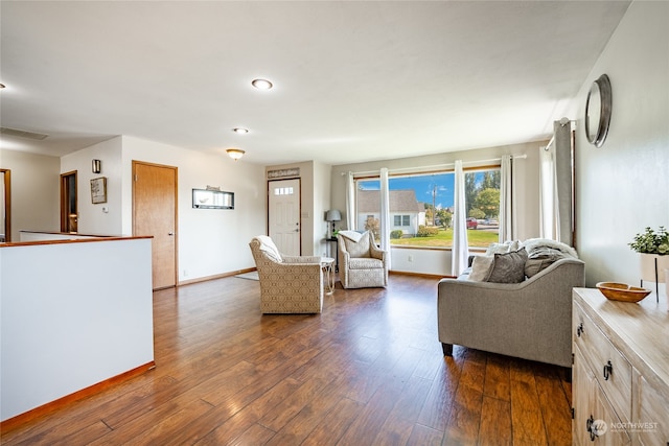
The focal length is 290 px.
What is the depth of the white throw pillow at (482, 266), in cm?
238.1
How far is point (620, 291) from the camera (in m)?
1.11
